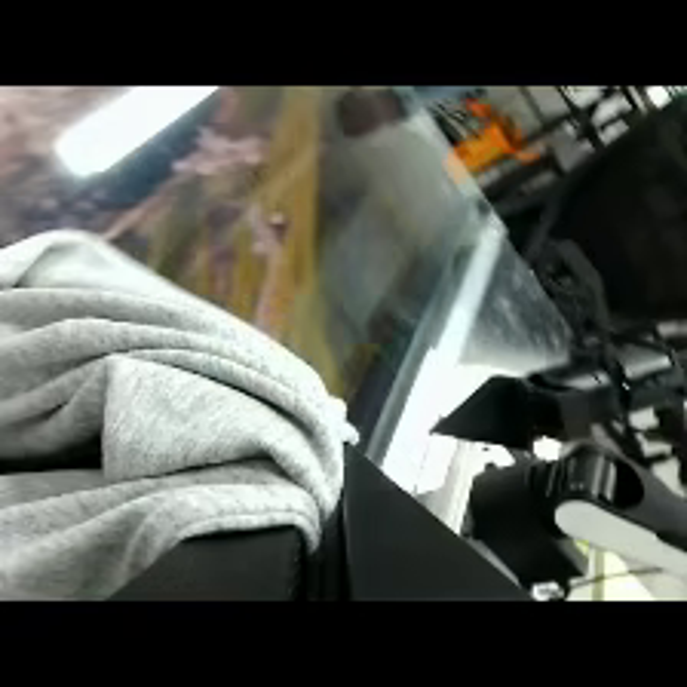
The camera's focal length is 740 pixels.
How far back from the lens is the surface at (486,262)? approx. 108.6cm
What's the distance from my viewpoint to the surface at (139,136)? approx. 64.7cm
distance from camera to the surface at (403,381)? approx. 82.7cm
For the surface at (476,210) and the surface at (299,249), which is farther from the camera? the surface at (476,210)
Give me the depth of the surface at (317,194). approx. 81.9cm
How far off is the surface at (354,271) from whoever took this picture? approx. 82.4cm
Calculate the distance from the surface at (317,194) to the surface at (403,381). approx. 23.0cm
